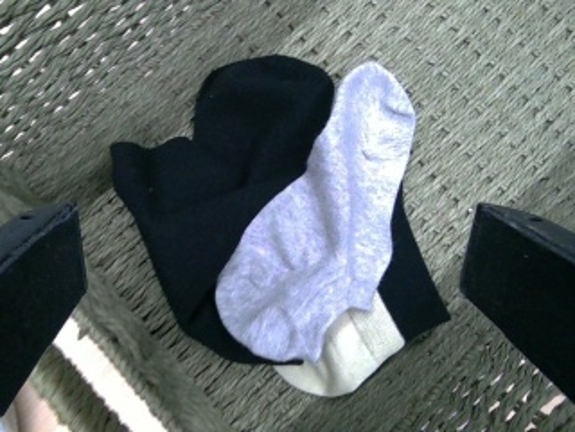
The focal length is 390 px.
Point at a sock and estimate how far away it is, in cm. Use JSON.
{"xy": [302, 274], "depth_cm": 18.1}
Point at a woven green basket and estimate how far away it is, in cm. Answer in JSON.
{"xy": [13, 83], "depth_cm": 17.5}
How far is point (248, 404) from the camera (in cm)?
21.8
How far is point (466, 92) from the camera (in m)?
0.24
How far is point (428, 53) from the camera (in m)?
0.24
